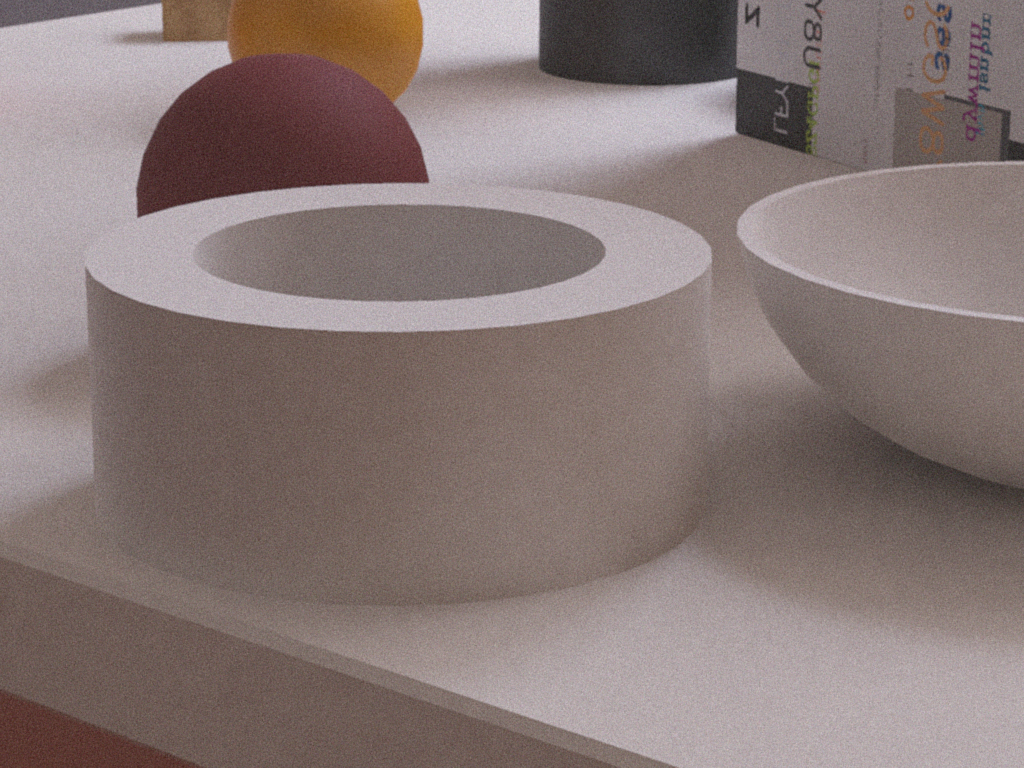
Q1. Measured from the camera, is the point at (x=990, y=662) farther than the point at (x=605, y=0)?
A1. No.

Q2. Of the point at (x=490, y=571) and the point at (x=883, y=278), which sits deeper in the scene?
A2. The point at (x=883, y=278).

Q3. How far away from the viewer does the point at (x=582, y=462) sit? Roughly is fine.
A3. Roughly 18 in.

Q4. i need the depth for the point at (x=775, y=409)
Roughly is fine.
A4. Roughly 23 in.

